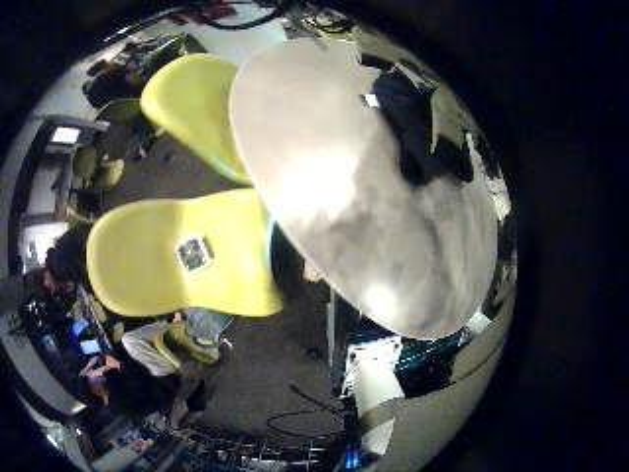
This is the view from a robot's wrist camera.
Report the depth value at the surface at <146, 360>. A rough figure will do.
About 73 centimeters

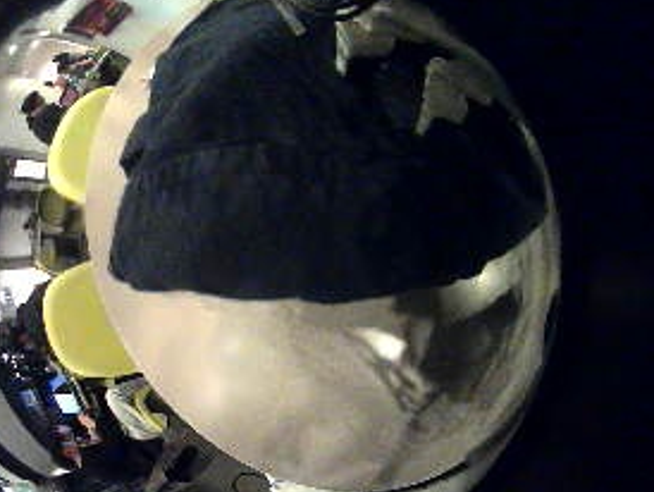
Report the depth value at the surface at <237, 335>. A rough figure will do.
About 8 centimeters

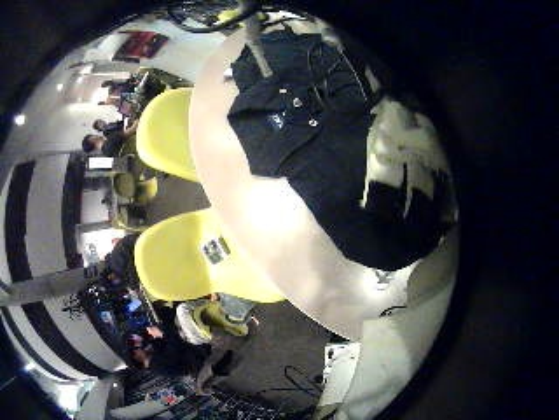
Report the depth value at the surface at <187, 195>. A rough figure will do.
About 165 centimeters

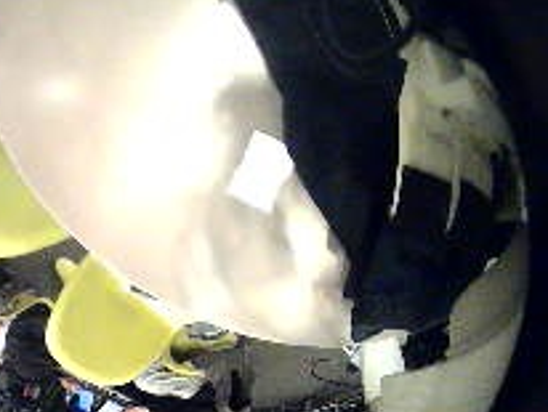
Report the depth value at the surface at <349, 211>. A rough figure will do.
About 17 centimeters

